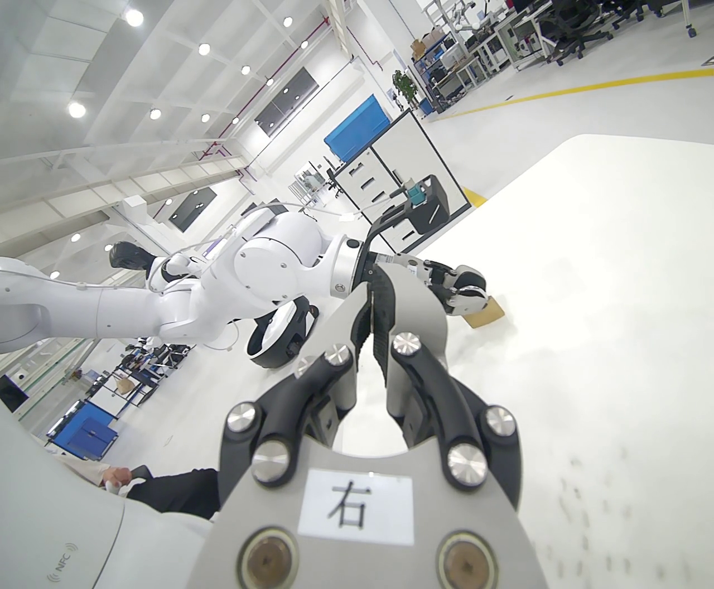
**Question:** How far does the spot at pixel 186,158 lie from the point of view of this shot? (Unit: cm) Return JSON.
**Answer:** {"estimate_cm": 531.5}

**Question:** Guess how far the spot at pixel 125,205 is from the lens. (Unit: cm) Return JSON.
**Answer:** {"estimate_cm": 383.8}

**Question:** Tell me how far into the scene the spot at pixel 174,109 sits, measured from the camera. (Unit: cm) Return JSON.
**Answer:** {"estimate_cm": 422.8}

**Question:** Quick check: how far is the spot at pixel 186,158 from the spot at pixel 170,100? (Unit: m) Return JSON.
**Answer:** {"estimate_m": 1.496}

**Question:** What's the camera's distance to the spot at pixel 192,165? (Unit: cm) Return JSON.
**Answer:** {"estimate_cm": 533.9}

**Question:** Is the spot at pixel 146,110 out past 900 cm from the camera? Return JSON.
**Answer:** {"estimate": false}

